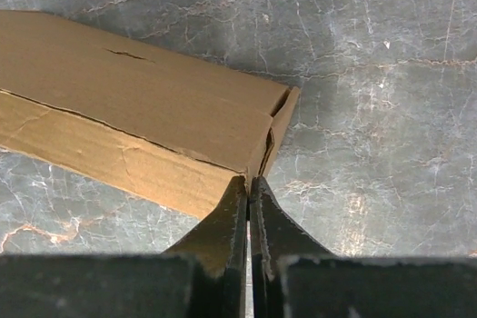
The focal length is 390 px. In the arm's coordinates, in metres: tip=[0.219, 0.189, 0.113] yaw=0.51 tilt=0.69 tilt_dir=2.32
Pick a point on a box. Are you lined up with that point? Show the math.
Box: pixel (120, 109)
Going straight down, the gripper lands at: (282, 130)
Offset right in the image: about -0.053 m
Offset up in the image: about 0.028 m
Image right, in the arm's axes = (cos(yaw), sin(yaw)) = (cos(0.51), sin(0.51)) = (0.873, 0.488)
Image up, in the arm's axes = (-sin(yaw), cos(yaw)) = (-0.488, 0.873)
Move = offset right * image right + offset up * image up = -0.053 * (0.873, 0.488) + 0.028 * (-0.488, 0.873) = (-0.060, -0.001) m
Target = tip + move = (0.219, 0.189) + (-0.060, -0.001) = (0.159, 0.188) m
Distance to move = sqrt((-0.060)^2 + (-0.001)^2) = 0.060 m
Lined up (within 0.02 m)? 0.060 >= 0.02, so no
